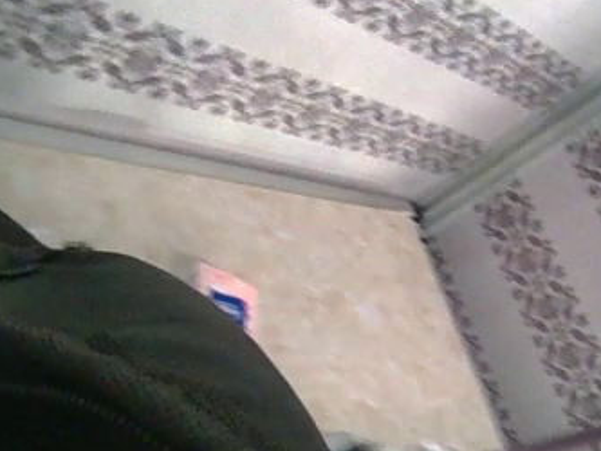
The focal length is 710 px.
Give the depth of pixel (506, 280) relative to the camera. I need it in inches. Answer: 32.5 in
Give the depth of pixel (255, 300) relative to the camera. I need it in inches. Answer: 22.9 in
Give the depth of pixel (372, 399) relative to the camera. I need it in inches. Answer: 24.2 in
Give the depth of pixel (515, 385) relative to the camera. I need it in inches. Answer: 31.5 in
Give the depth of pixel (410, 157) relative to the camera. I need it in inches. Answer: 31.2 in
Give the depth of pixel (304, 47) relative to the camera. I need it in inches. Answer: 22.6 in
